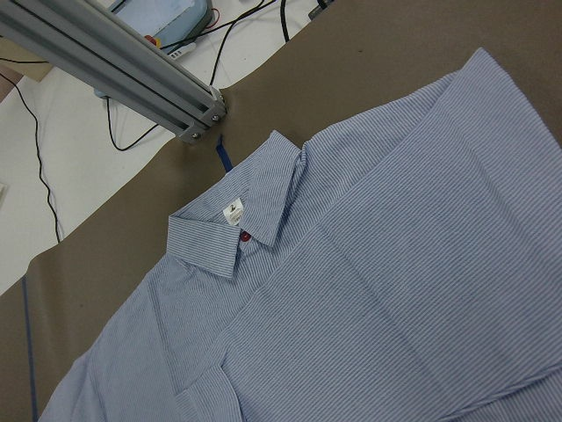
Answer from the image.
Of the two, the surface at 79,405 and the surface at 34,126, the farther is the surface at 34,126.
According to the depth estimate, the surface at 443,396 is 28.0 centimeters from the camera.
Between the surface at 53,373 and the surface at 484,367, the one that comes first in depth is the surface at 484,367.
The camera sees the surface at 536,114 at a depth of 29.3 centimeters.
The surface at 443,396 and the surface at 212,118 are 36.1 centimeters apart.
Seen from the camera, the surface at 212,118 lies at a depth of 47.3 centimeters.
